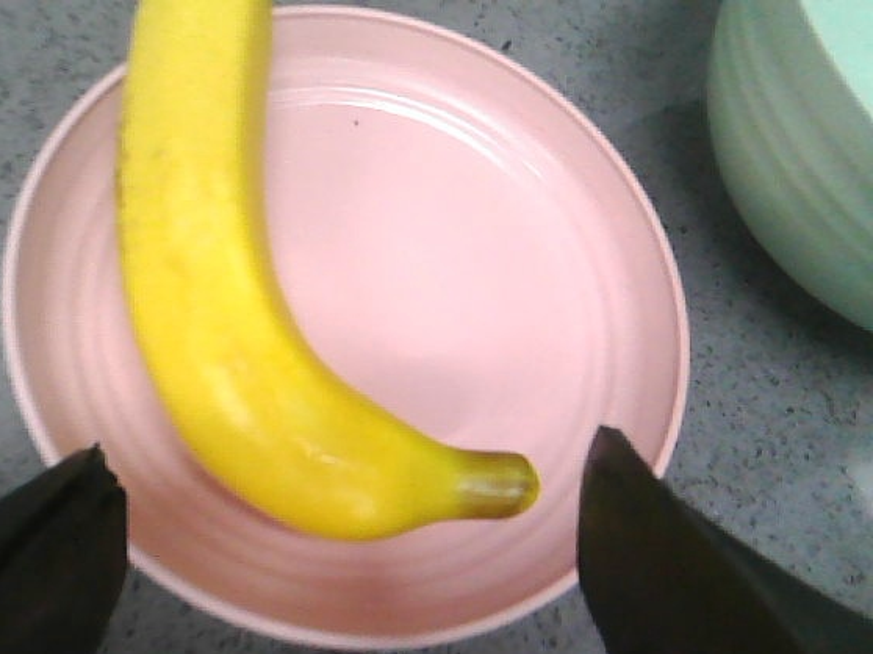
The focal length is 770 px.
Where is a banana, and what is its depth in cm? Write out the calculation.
Position in the image: (224, 299)
Endpoints: (130, 50), (402, 532)
Apparent span = √((402 - 130)² + (532 - 50)²) = 553 px
True span ≈ 14.3 cm
Depth = focal length · true span / apparent span = 770 · 14.3 / 553 = 19.9 cm
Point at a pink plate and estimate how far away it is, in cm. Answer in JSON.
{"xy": [529, 313], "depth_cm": 24.9}
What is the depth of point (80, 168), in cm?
21.4
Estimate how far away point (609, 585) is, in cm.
10.6
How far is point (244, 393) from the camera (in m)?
0.177
